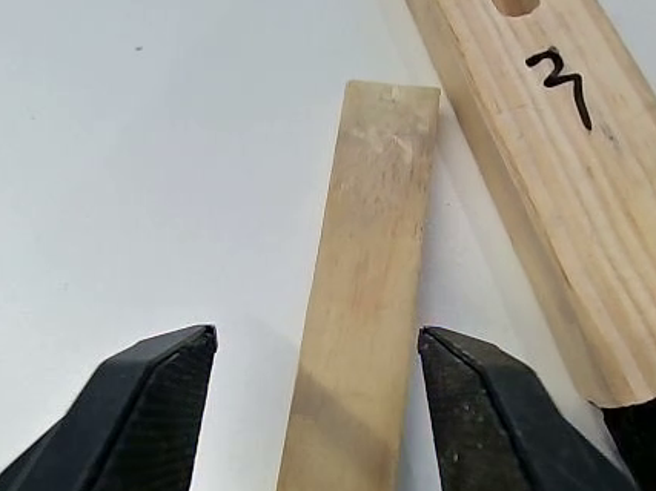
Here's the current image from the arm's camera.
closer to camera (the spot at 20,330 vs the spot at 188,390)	the spot at 188,390
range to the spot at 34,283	12.4 cm
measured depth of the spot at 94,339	12.0 cm
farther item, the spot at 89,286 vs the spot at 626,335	the spot at 89,286
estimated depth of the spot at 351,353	10.5 cm
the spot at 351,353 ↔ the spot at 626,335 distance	5.8 cm
